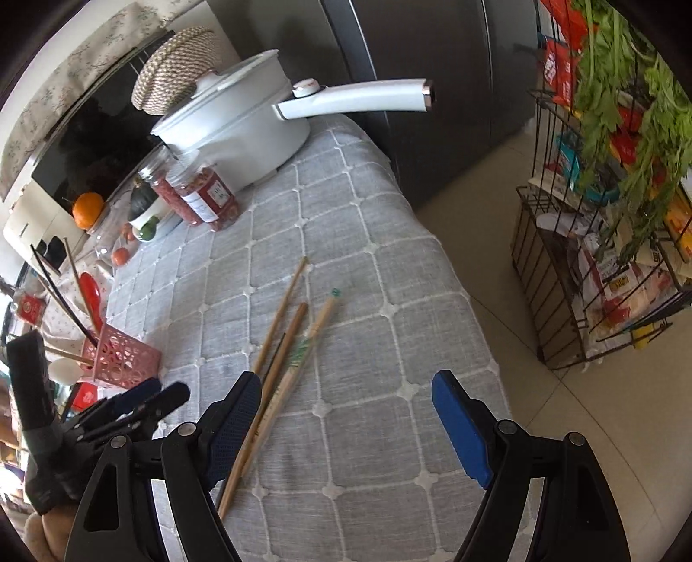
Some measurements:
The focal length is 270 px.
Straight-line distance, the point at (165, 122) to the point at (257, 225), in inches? 8.4 in
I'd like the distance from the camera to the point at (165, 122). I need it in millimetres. 232 mm
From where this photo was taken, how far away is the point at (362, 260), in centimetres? 25.5 cm
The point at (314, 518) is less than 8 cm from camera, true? No
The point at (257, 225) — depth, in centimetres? 32.9 cm
